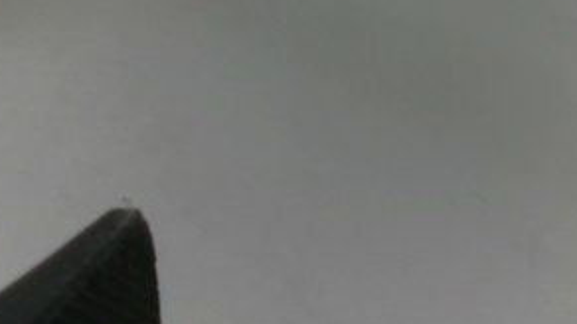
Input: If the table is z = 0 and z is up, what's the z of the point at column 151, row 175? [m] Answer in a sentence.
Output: It's 0.000 meters up.
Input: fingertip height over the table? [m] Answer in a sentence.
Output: The tips are 0.344 meters up.
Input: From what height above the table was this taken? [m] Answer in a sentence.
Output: It's 0.453 meters up.
